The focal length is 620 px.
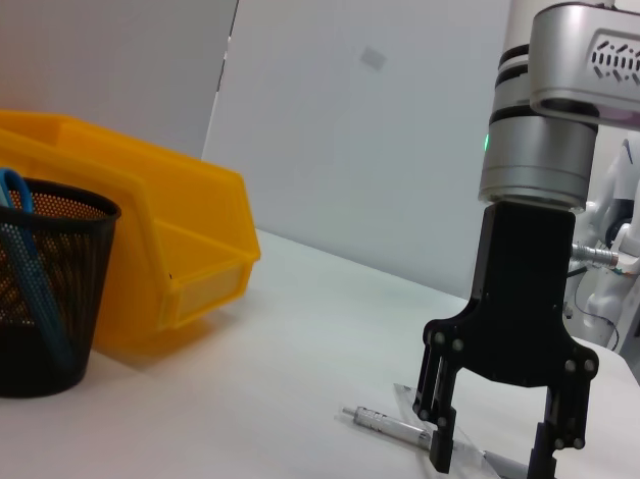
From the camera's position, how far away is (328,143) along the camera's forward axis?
2.726ft

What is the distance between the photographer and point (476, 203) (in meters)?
0.805

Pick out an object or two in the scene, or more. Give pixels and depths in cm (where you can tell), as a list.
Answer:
- ruler (406, 395)
- pen (390, 424): 40.1 cm

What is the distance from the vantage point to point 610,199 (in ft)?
6.590

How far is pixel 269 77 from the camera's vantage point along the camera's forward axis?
0.831m

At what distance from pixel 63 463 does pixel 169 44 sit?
1.740ft

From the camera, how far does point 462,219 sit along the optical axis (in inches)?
31.97

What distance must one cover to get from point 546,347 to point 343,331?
0.282 m

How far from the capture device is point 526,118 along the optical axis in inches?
11.66

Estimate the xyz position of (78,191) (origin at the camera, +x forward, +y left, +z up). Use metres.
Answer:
(0.378, 0.147, 0.029)

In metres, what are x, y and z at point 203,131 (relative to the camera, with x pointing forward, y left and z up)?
(0.856, 0.160, 0.149)

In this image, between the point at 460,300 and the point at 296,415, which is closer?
the point at 296,415

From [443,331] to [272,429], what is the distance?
13.1cm

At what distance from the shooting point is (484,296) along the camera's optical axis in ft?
0.988

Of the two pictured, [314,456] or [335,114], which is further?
[335,114]

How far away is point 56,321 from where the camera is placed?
0.335 meters

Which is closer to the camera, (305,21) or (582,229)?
(305,21)

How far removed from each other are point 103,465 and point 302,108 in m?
0.607
